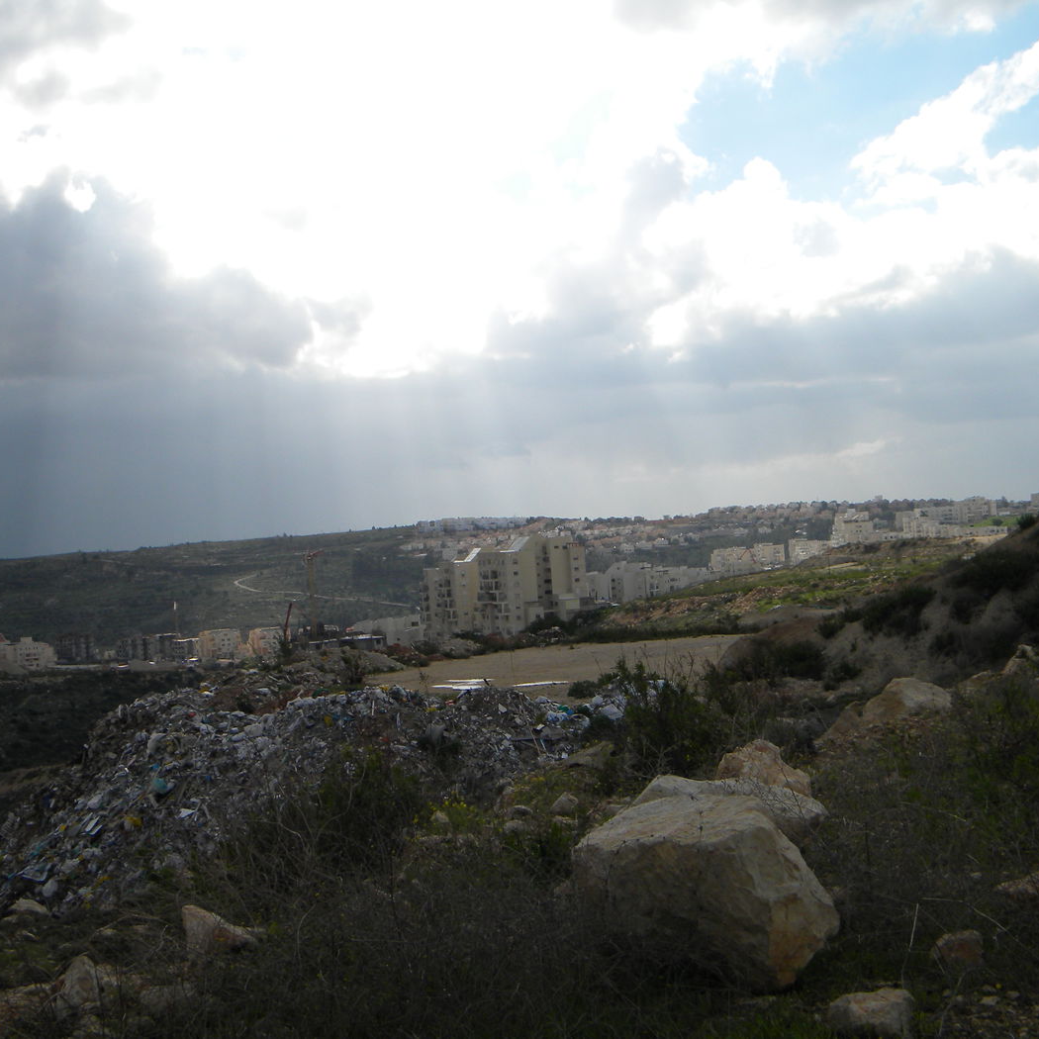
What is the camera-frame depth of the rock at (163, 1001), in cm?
640.0
